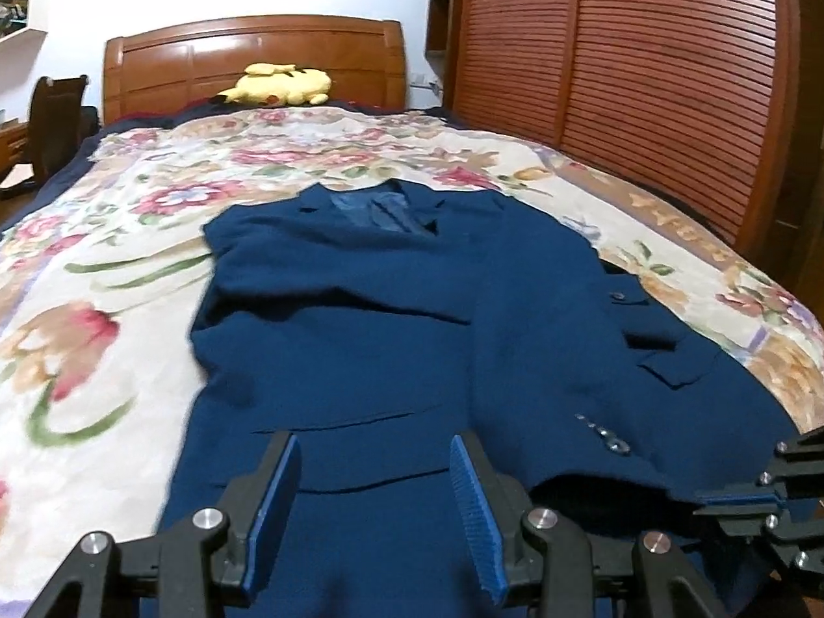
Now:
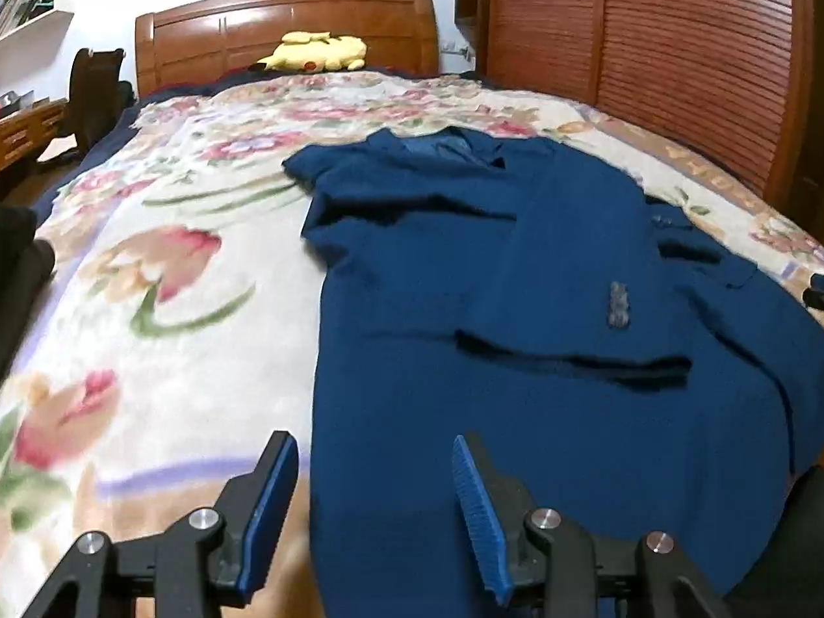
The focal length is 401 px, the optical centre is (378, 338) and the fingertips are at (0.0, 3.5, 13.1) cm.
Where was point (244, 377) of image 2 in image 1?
[106, 511]
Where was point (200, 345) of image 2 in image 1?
[78, 462]
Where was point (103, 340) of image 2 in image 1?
[2, 440]
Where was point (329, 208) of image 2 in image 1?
[220, 300]
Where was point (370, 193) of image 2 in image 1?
[266, 282]
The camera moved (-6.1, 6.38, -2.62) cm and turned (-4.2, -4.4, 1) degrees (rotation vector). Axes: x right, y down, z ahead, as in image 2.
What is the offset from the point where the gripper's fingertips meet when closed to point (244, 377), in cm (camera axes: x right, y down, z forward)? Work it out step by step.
In image 1: (106, 511)
Lens distortion: too large to triangulate
Estimated depth ≈ 21.1 cm
Right of the camera ≈ -7.4 cm
Down from the camera ≈ 2.1 cm
Offset = (right, down, depth) − fingertips = (-7.4, 2.1, 21.1) − (0.0, 3.5, 13.1) = (-7.4, -1.4, 8.0) cm
Between the fingers? no
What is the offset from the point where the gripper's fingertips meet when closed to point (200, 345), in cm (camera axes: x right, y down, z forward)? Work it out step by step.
In image 1: (78, 462)
Lens distortion: too large to triangulate
Estimated depth ≈ 23.6 cm
Right of the camera ≈ -11.3 cm
Down from the camera ≈ 0.4 cm
Offset = (right, down, depth) − fingertips = (-11.3, 0.4, 23.6) − (0.0, 3.5, 13.1) = (-11.3, -3.1, 10.5) cm
Between the fingers? no
